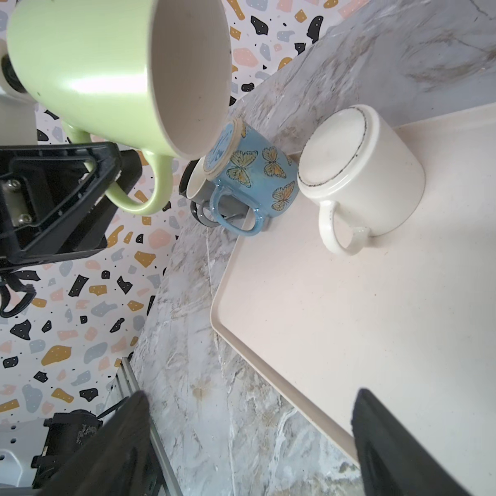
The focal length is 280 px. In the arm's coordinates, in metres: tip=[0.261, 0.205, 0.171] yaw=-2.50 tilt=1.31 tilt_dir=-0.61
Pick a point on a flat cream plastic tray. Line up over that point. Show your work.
Flat cream plastic tray: pixel (461, 323)
Going straight down, the gripper lands at: (443, 447)
Error right in the picture ≈ 0.040 m
Error up in the picture ≈ 0.061 m
Picture right, in the arm's axes = (cos(yaw), sin(yaw)) = (cos(-2.50), sin(-2.50)) = (-0.801, -0.598)
Picture up, in the arm's axes = (-sin(yaw), cos(yaw)) = (0.598, -0.801)
Move = error right × picture right + error up × picture up = 0.040 × (-0.801, -0.598) + 0.061 × (0.598, -0.801) = (0.004, -0.073) m
Target = tip + move = (0.261, 0.205) + (0.004, -0.073) = (0.265, 0.132) m
Length of the move = √(0.004² + (-0.073)²) = 0.073 m
Lined up already (within 0.02 m)? 0.073 ≥ 0.02, so no
